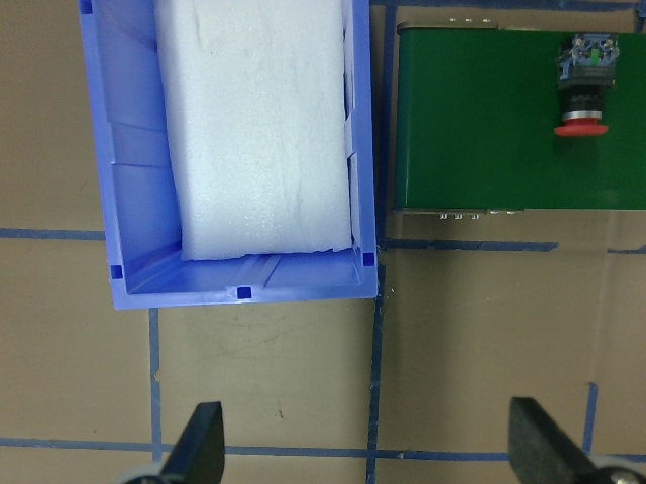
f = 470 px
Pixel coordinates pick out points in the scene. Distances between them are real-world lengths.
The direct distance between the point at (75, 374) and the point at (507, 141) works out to 499 millimeters.
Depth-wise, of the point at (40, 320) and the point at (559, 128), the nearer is the point at (559, 128).
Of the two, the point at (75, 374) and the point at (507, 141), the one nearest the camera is the point at (507, 141).
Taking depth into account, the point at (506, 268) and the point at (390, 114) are 201 millimeters apart.
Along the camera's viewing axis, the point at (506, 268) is 491 millimeters out.
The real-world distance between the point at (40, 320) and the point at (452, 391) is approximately 451 millimeters.
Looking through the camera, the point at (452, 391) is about 512 millimeters away.
